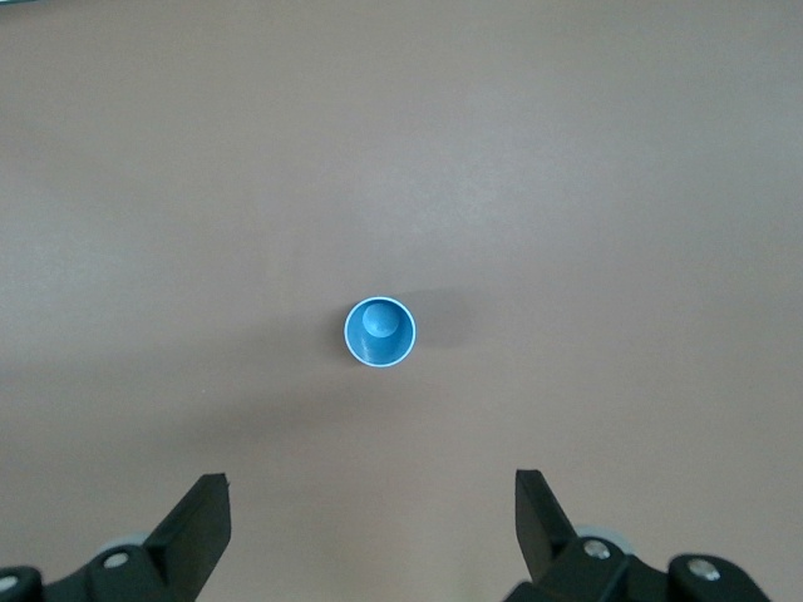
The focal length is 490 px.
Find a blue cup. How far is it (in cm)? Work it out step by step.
Pixel: (380, 326)
Opposite edges: (344, 332), (415, 332)
Size in pixels = 415 − 344 = 71 px
True size ≈ 8.8 cm
Distance from the camera = focal length × true size / size in pixels = 490 × 8.8 / 71 = 60.7 cm
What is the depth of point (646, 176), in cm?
62.1
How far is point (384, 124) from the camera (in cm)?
61.0
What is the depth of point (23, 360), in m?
0.634
